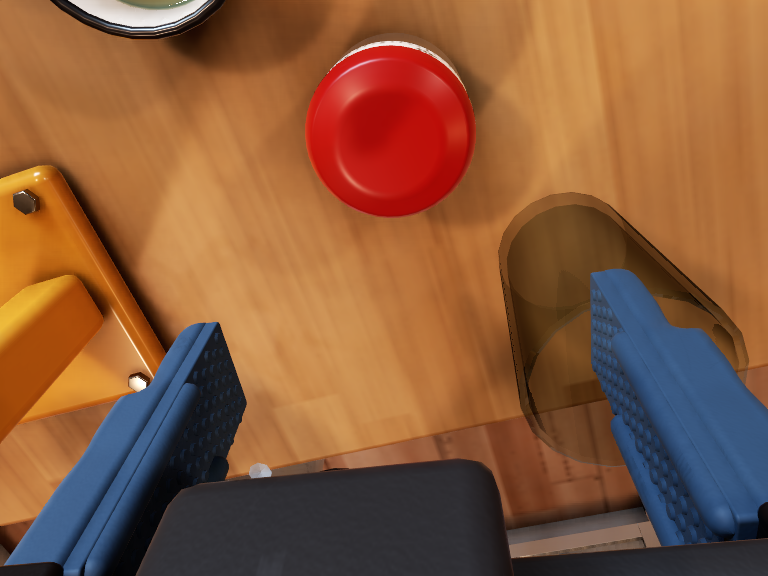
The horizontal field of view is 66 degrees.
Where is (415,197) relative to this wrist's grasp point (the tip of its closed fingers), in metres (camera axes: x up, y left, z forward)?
(0.047, -0.006, 0.059)

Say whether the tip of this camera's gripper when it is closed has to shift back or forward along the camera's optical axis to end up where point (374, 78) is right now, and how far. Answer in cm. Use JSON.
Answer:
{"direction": "forward", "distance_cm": 4.0}

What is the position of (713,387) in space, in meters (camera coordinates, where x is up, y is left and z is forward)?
(-0.017, -0.056, 0.102)

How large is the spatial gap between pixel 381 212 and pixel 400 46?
5.8cm

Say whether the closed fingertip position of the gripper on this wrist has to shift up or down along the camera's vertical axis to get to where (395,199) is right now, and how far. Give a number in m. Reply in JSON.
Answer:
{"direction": "up", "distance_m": 0.047}

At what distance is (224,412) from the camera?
0.152 metres

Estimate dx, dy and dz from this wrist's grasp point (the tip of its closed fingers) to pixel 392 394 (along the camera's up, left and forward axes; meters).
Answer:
(-0.046, 0.001, 0.179)

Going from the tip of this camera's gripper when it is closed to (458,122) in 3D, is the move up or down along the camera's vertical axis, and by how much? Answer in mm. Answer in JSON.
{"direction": "up", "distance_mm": 71}

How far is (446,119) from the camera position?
0.665 feet

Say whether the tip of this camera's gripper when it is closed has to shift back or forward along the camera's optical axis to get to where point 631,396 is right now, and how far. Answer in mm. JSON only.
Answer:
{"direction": "back", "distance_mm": 37}

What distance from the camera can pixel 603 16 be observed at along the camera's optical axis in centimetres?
24.0

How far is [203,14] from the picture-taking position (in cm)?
20.8

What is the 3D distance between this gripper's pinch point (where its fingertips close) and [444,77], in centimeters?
9.6

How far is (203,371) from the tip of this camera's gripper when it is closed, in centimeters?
5.2

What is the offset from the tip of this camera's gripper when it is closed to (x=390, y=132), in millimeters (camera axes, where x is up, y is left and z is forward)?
(68, 4, 47)

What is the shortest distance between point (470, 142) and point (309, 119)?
5.8 centimetres

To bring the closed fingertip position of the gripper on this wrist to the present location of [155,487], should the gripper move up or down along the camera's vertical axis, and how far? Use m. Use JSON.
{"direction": "down", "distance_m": 0.023}

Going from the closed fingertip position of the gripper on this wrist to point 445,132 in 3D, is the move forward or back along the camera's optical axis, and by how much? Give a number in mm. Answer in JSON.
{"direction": "forward", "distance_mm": 47}

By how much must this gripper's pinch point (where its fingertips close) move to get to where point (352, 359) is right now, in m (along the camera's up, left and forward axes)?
(-0.025, 0.023, 0.168)

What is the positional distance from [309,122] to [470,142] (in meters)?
0.057
